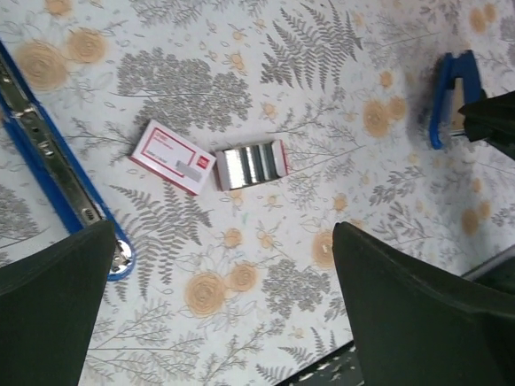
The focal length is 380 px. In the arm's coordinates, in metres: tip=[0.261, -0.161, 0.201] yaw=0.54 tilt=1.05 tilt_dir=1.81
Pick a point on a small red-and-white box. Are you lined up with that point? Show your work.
Small red-and-white box: at (166, 153)
Spot straight below the gripper: (121, 221)
Offset right in the picture ~ 0.034 m
Offset up in the picture ~ 0.058 m
Picture right, in the arm's axes = (cos(yaw), sin(yaw)) = (cos(0.54), sin(0.54)) = (0.858, 0.514)
Picture up, in the arm's axes = (-sin(yaw), cos(yaw)) = (-0.514, 0.858)
Move = offset right * picture right + offset up * picture up = 0.034 * (0.858, 0.514) + 0.058 * (-0.514, 0.858) = (-0.001, 0.067) m
New position = tip + move = (0.261, -0.161) + (-0.001, 0.067) = (0.260, -0.094) m
Length of the move = sqrt((-0.001)**2 + 0.067**2) = 0.067 m
Lined up (within 0.02 m)? 0.067 >= 0.02, so no
